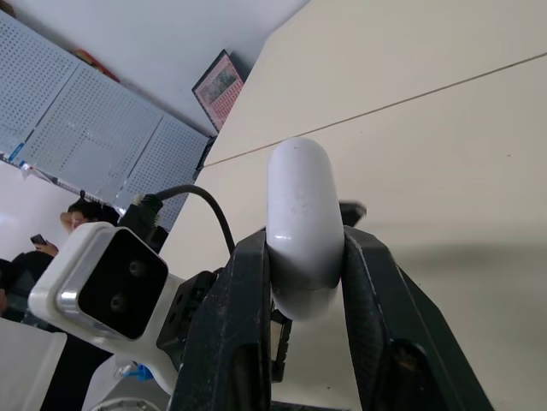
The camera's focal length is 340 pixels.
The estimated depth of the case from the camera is 8.4 cm.
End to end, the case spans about 5.4 cm.
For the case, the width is 2.0 cm.
